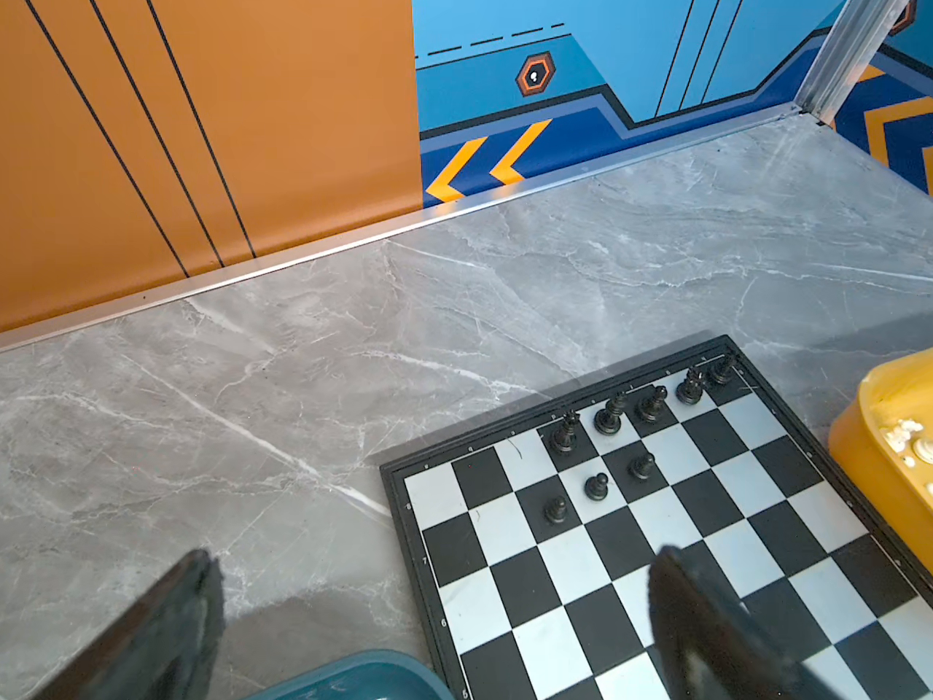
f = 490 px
Sharing only one half of the picture, right or left, which half would mostly show the black pawn at <609, 418>?
Answer:
Right.
Suppose the picture is shown in a mirror. Does the black pawn at <609, 418> then appear on the left?
Answer:
Yes.
